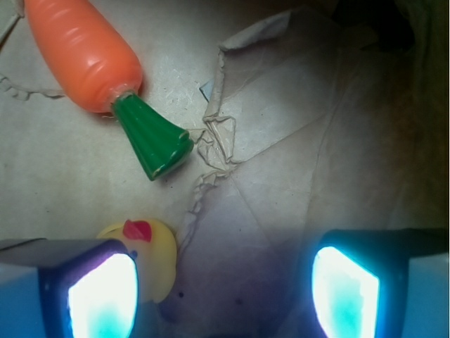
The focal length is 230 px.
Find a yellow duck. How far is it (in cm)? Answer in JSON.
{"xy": [144, 259], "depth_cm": 7.9}
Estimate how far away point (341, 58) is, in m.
0.097
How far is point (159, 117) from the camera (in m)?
0.081
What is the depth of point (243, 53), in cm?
9.6
